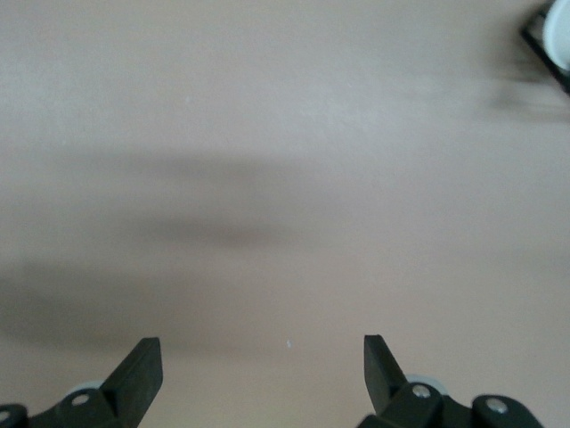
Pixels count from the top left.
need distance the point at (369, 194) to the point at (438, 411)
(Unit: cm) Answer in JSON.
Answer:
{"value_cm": 40.8}
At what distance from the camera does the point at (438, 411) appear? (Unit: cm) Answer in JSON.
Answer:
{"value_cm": 9.6}
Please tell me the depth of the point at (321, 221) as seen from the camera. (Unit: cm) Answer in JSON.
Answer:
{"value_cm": 49.8}
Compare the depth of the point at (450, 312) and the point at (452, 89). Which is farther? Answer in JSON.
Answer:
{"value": "point at (450, 312)"}
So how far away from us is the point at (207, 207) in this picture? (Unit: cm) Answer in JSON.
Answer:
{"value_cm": 49.4}
